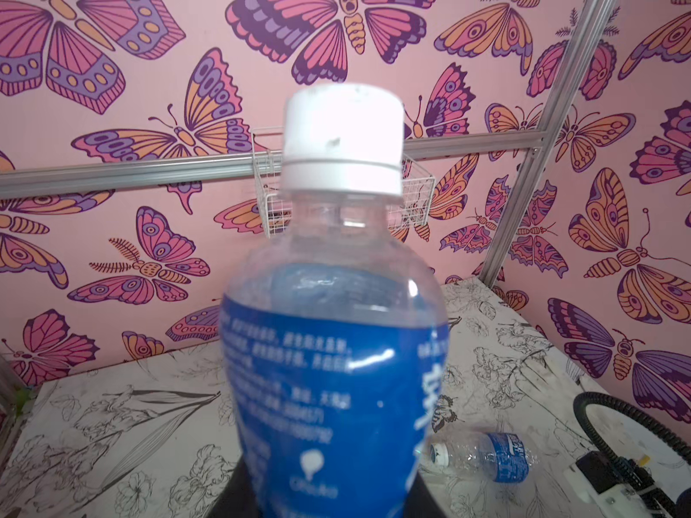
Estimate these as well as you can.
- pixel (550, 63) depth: 626 millimetres.
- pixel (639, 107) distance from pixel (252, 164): 715 millimetres.
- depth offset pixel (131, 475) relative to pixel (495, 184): -309 millimetres.
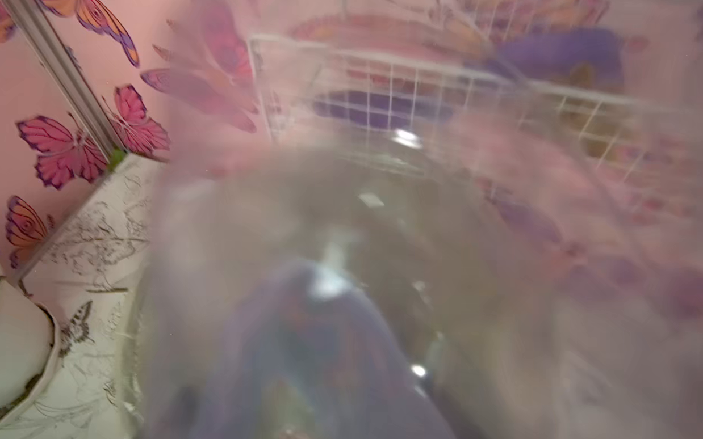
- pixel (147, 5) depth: 449 millimetres.
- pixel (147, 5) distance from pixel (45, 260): 417 millimetres.
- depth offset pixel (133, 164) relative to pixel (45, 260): 112 millimetres.
